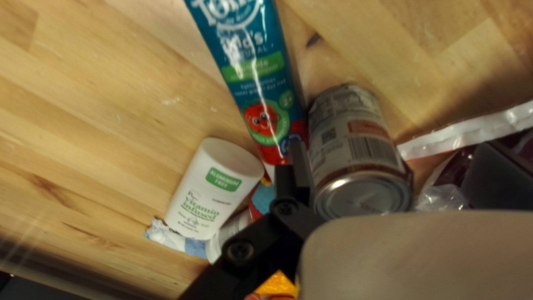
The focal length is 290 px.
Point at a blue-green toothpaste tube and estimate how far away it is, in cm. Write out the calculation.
Pixel: (253, 72)
Opposite edges: (227, 85), (287, 55)
Apparent size = sqrt((287 - 227)^2 + (85 - 55)^2) = 67 px
True size ≈ 4.0 cm
Depth = focal length * true size / apparent size = 290 * 4.0 / 67 = 17.3 cm
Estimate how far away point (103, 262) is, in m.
0.41
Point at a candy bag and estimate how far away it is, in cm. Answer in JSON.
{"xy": [470, 132], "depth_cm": 19.4}
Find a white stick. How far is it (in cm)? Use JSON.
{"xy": [214, 192], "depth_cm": 24.0}
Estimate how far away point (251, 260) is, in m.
0.09
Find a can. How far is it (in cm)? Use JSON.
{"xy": [357, 130], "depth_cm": 16.8}
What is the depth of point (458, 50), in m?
0.18
